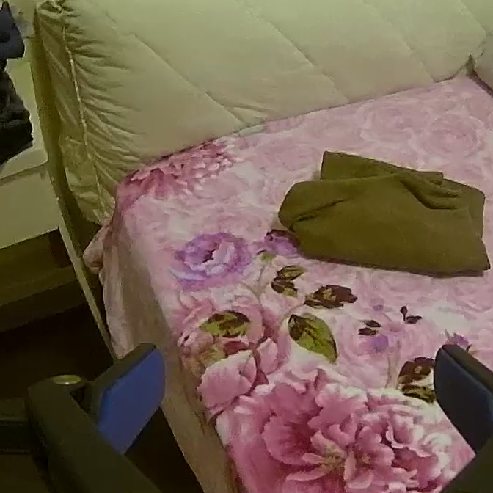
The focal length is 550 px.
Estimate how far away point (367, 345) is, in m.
0.634
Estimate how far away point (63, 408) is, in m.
0.086
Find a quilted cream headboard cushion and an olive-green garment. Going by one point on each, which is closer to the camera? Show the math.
Quilted cream headboard cushion: pixel (165, 61), depth ≈ 88.6 cm
Olive-green garment: pixel (373, 213), depth ≈ 74.3 cm
Depths: 74.3 < 88.6
Answer: olive-green garment
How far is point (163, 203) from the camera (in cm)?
83.3
